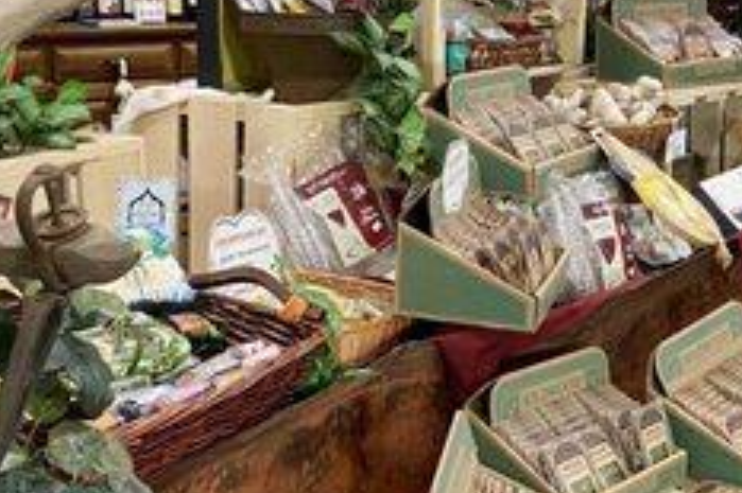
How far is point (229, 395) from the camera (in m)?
1.727
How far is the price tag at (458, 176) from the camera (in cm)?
223.6
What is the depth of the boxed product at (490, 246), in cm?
212.1
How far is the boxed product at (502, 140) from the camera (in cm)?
242.7
